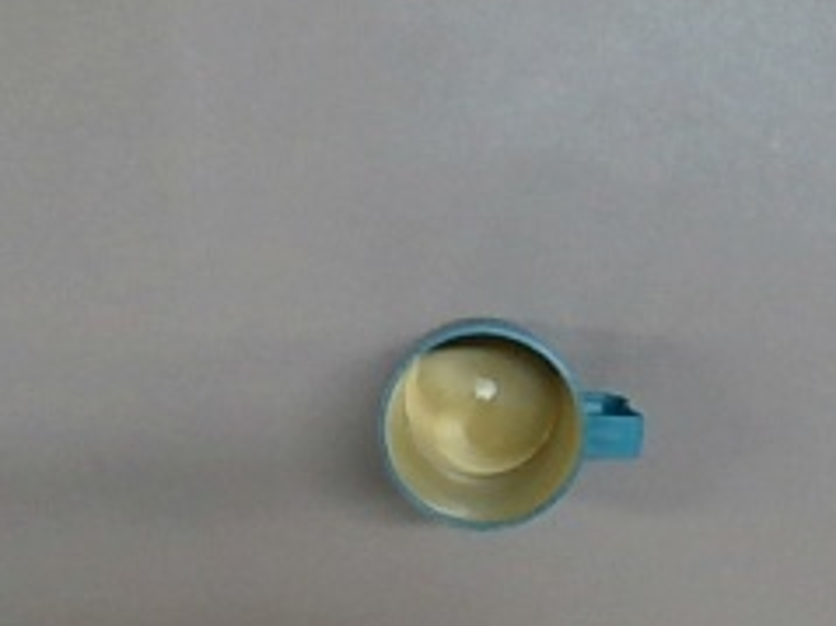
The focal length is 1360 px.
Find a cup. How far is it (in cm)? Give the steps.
Position in the image: (494, 428)
Endpoints: (398, 366), (569, 489)
Apparent span = √((569 - 398)² + (489 - 366)²) = 211 px
Real span ≈ 9.5 cm
Distance from the camera = focal length · real span / apparent span = 1360 · 9.5 / 211 = 61.2 cm
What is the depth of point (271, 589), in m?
0.65
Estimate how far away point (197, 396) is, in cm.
63.0
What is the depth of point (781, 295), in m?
0.62
